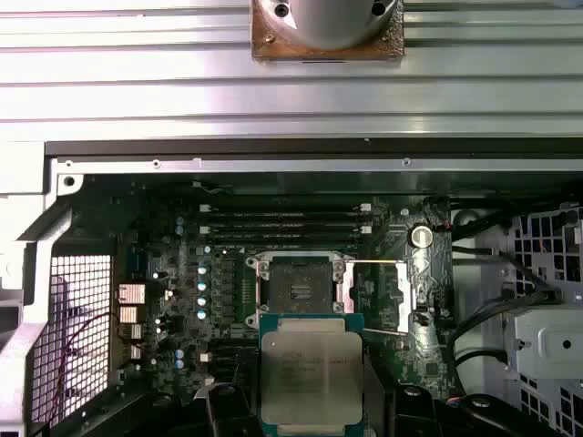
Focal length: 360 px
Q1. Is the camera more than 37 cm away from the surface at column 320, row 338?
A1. No.

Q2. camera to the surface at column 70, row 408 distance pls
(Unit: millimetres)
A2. 252 mm.

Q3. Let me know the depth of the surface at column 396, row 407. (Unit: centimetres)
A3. 10.3 cm.

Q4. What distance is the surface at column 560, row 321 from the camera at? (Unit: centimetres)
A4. 25.4 cm.

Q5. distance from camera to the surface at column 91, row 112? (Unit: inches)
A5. 14.8 in.

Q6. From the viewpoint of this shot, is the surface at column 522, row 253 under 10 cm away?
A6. No.

